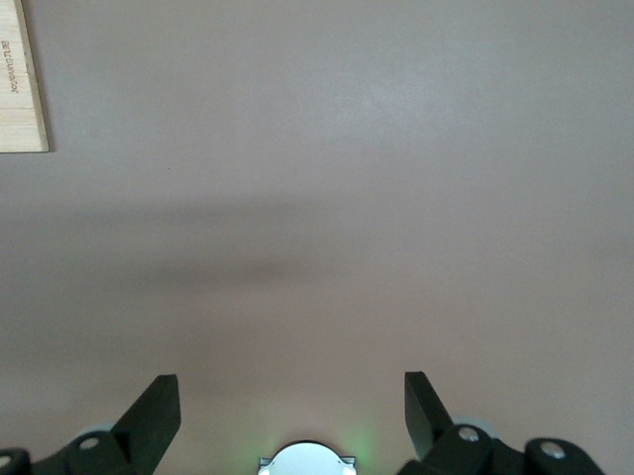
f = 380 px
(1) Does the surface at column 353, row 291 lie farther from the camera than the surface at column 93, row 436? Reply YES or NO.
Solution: YES
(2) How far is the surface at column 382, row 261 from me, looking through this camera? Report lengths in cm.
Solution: 63.6 centimetres
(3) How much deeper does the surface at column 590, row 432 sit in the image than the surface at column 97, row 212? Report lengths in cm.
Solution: 9.8 centimetres
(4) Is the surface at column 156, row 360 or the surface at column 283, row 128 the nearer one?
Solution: the surface at column 283, row 128
